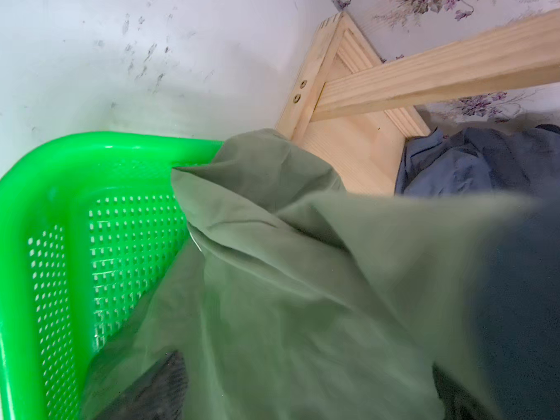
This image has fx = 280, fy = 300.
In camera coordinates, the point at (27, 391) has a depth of 0.198m.
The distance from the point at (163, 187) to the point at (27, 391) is 0.175m.
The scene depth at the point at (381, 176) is 0.513m.
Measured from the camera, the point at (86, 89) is 0.276m away.
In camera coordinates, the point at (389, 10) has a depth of 0.419m.
